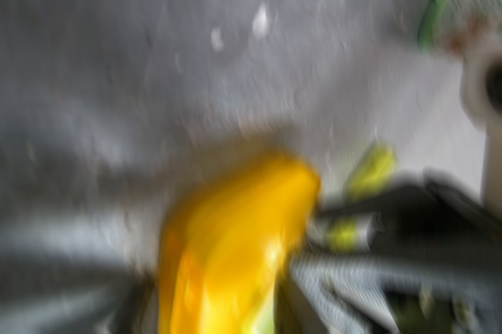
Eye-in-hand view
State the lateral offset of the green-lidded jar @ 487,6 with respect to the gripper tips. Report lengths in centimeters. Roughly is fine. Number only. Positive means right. 17
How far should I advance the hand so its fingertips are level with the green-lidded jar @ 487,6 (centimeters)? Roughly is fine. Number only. 13
